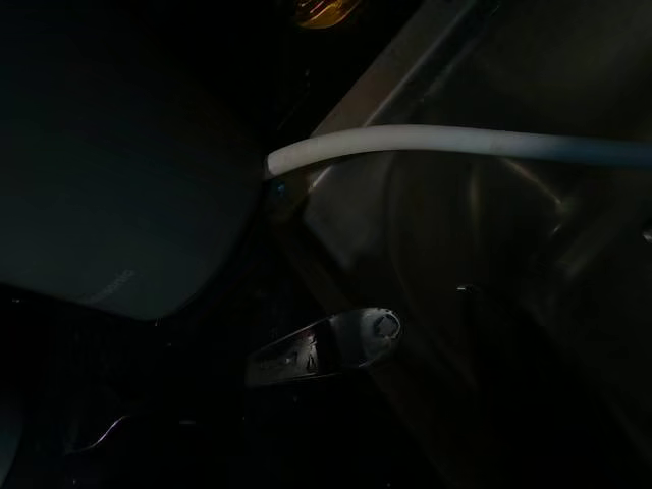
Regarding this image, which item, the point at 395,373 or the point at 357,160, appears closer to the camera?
the point at 395,373

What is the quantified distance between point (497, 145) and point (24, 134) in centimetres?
15.3

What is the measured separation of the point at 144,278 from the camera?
15.8cm

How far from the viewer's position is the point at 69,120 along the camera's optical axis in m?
0.13

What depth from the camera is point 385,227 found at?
0.21 metres

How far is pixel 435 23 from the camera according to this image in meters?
0.18

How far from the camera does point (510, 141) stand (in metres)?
0.15

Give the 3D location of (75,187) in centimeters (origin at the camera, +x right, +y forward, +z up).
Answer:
(-7.9, 13.0, 1.7)

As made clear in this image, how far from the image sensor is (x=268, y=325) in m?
0.19

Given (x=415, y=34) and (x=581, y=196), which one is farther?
(x=581, y=196)

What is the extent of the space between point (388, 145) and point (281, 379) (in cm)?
10.1

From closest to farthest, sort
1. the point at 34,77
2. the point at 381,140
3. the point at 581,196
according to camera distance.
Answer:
the point at 34,77 < the point at 381,140 < the point at 581,196

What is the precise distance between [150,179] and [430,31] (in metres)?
0.14

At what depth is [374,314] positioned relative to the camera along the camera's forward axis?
13.7 cm

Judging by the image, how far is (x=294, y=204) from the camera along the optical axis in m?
0.21

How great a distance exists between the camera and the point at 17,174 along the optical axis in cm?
11.9

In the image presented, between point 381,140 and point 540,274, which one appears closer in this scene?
point 381,140

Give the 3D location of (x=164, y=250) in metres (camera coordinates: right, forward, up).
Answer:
(-0.062, 0.157, -0.003)

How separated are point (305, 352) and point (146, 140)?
9.2 centimetres

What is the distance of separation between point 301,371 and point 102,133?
0.10 m

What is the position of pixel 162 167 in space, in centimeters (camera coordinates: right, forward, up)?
(-6.0, 15.0, 2.7)

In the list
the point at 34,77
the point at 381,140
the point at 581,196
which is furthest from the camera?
the point at 581,196

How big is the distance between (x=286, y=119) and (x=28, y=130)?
0.11m
